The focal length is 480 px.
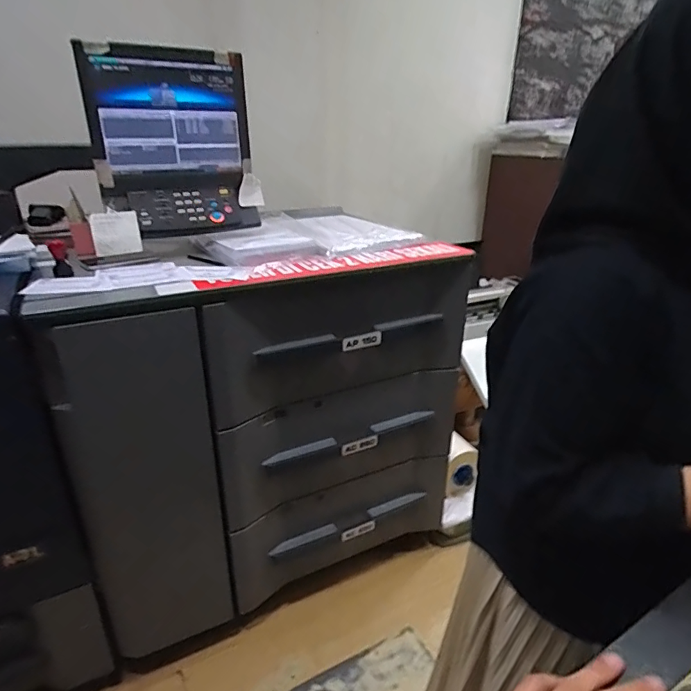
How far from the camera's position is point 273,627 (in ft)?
4.581

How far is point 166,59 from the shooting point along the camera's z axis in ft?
3.359

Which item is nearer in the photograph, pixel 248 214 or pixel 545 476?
pixel 545 476

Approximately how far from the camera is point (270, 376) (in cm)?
111.3

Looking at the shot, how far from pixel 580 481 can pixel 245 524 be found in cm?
96.3

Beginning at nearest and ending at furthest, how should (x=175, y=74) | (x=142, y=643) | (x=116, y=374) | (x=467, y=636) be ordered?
1. (x=467, y=636)
2. (x=116, y=374)
3. (x=175, y=74)
4. (x=142, y=643)

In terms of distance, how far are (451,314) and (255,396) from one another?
0.595 metres

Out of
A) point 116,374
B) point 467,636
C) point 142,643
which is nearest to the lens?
point 467,636

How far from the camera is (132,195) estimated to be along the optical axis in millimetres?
1103

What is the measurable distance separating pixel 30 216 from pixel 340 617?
4.659 feet

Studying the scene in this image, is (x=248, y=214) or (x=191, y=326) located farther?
(x=248, y=214)

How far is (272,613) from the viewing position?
1442 millimetres

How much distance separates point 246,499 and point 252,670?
0.483 meters

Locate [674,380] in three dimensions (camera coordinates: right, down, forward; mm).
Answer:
(345, 37, 504)

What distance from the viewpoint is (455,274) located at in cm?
128.6

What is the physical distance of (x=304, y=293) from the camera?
3.446 feet

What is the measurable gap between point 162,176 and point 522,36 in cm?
215.3

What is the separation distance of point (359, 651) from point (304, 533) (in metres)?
0.358

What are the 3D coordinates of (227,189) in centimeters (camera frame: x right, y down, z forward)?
(-29.6, -39.4, 120.9)

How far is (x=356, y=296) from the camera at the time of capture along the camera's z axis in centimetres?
114.4

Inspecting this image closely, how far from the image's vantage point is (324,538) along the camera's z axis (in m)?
1.414

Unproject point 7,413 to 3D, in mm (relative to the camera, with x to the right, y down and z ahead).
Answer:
(-660, 133, 936)
